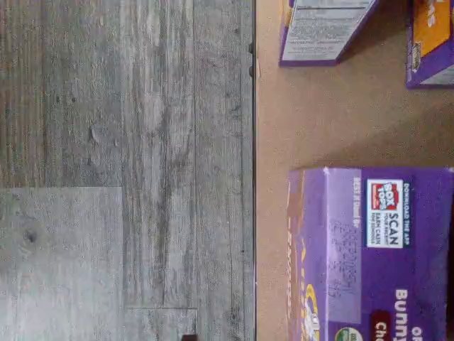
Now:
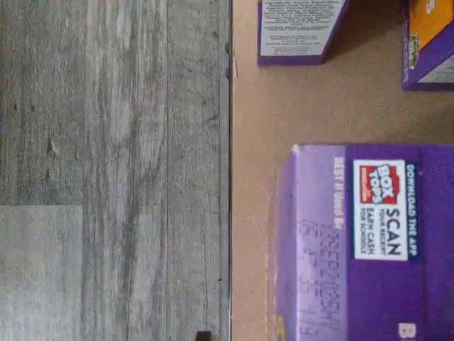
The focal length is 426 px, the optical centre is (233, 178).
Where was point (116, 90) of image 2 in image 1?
[148, 84]
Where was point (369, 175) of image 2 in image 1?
[377, 190]
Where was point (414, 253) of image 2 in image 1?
[407, 243]
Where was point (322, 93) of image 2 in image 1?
[335, 91]
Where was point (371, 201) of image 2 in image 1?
[378, 208]
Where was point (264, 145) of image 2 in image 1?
[284, 137]
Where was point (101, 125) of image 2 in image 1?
[135, 115]
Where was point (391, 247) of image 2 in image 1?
[392, 239]
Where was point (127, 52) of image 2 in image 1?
[157, 50]
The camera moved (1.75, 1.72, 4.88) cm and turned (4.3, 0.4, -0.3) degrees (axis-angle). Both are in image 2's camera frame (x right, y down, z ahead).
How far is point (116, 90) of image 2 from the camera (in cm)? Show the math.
Match in image 1: (148, 84)
Lens distortion: small
With the camera's turn undone = (148, 84) rotated by (-4.3, -0.4, 0.3) degrees = (146, 116)
Parallax in x = 146 − 116 = 30 px
Pixels from centre = 146 − 233 = -87 px
Depth = (focal length × move right − pixels from centre × move ahead) ÷ parallax = (426 × 1.75 − (-87) × 4.88) ÷ 30 = (745.5 − (-424.56)) ÷ 30 = 1170.06 ÷ 30 = 39.0 cm
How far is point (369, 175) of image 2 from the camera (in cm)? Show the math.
Match in image 1: (377, 190)
Lens distortion: small
With the camera's turn undone = (377, 190) rotated by (-4.3, -0.4, 0.3) degrees = (374, 223)
Parallax in y = 223 − 175 = 48 px
Pixels from centre = 223 − 178 = 45 px
Depth = (focal length × move down − pixels from centre × move ahead) ÷ parallax = (426 × 1.72 − 45 × 4.88) ÷ 48 = (732.72 − 219.6) ÷ 48 = 513.12 ÷ 48 = 10.7 cm
